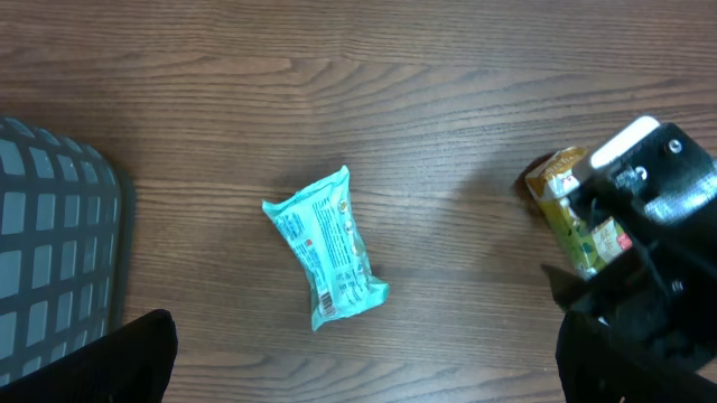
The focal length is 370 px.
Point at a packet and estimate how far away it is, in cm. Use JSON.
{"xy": [312, 218], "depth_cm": 31.5}
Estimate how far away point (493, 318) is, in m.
0.34
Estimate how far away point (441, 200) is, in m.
0.34
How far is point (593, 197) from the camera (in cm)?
19.6
